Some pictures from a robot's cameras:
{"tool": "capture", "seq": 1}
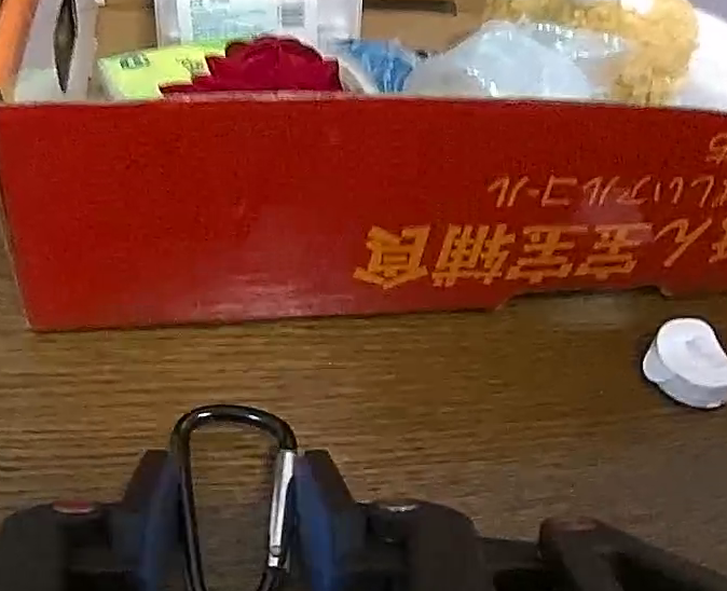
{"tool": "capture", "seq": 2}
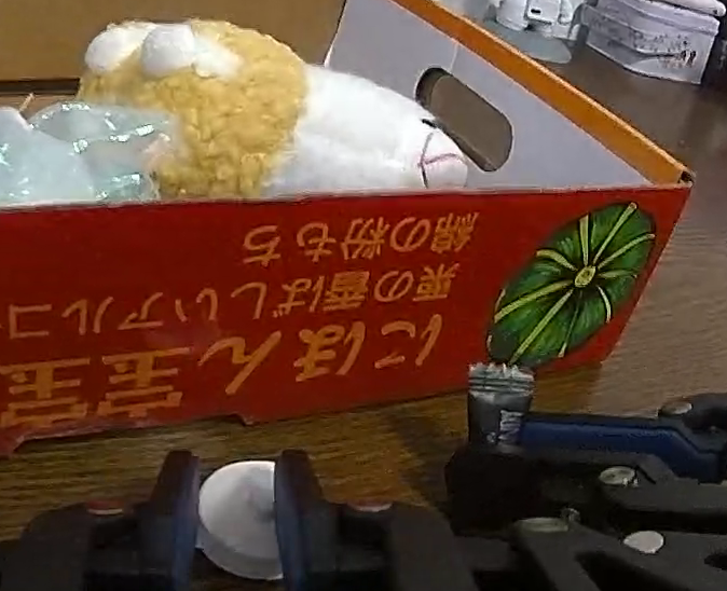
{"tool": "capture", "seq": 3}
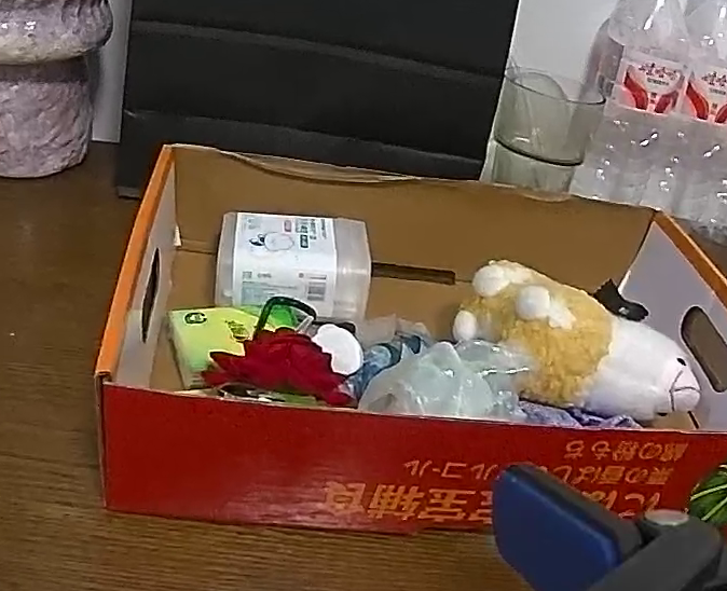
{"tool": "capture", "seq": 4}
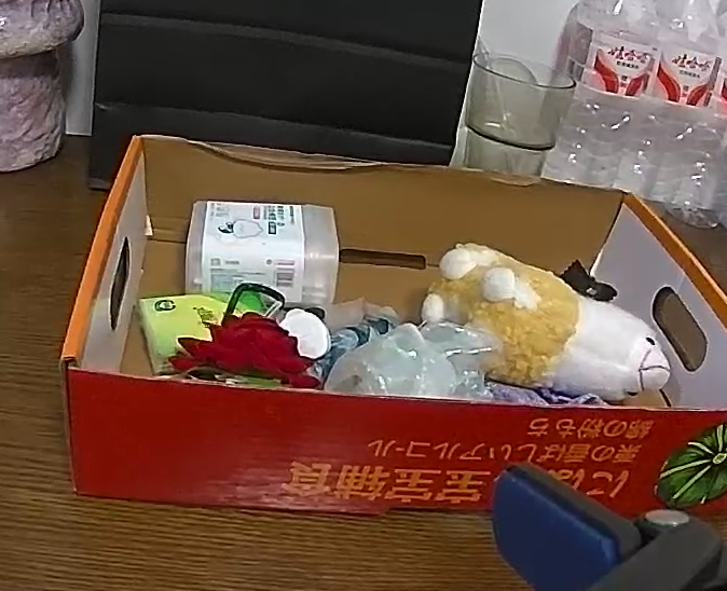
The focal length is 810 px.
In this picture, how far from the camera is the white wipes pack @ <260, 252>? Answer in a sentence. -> I'd say 43.1 cm.
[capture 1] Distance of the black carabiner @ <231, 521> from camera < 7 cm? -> No
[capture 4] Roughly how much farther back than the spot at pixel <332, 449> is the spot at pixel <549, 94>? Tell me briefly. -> Close to 28.3 cm.
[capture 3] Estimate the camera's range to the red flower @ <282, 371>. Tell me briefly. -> 34.3 cm, roughly.
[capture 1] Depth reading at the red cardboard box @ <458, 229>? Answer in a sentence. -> The depth is 20.3 cm.
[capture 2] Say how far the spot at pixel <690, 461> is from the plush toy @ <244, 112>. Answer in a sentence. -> They're about 15.0 cm apart.
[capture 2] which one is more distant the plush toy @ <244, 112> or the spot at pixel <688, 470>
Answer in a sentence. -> The plush toy @ <244, 112> sits farther back.
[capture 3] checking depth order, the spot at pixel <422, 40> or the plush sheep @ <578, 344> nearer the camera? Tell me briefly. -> Closer: the plush sheep @ <578, 344>
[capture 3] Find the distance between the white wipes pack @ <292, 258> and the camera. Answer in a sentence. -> I'd say 43.1 cm.
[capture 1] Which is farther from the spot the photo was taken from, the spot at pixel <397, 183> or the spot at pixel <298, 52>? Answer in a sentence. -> It would be the spot at pixel <298, 52>.
